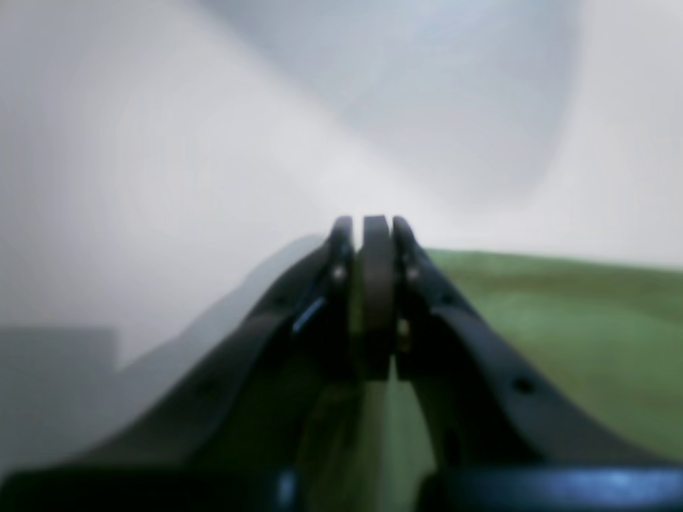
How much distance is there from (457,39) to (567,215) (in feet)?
0.26

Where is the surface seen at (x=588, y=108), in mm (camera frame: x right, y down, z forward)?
(101, -60, 151)

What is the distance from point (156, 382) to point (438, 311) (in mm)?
87

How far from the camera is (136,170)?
12.2 centimetres

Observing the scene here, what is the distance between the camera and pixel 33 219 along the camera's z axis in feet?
0.38

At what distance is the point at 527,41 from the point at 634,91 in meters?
0.05

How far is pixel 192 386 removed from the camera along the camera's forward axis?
0.208 ft

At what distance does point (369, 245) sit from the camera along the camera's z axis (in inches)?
4.15

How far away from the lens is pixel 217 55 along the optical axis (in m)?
0.13

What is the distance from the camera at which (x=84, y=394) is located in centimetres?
11.3

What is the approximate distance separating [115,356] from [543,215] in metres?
0.15

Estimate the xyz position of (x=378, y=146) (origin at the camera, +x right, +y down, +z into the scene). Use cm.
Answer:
(1.3, -3.8, 13.5)

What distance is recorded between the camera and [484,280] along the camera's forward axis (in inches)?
5.34

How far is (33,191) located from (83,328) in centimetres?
4.2

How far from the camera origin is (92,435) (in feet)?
0.37

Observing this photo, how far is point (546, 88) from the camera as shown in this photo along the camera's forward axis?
148mm

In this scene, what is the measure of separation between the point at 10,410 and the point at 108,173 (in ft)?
0.23

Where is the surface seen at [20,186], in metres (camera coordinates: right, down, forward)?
(-0.091, -0.020, 0.116)
